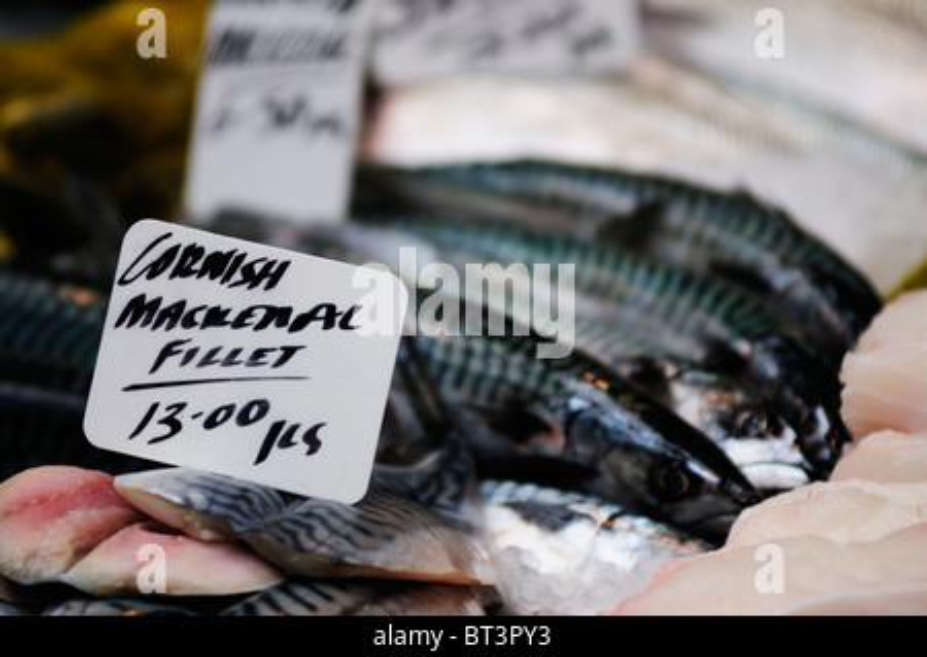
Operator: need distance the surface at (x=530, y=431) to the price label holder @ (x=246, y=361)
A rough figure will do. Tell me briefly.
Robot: Straight line: 114 millimetres.
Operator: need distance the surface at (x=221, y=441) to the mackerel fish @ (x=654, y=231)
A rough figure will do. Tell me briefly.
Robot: Straight line: 283 millimetres.
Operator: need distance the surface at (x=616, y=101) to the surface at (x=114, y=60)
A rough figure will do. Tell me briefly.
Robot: Straight line: 304 millimetres.
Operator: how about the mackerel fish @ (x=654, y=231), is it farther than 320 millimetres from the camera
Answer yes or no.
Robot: Yes.
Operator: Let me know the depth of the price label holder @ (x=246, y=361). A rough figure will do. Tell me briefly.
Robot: I'd say 462 millimetres.
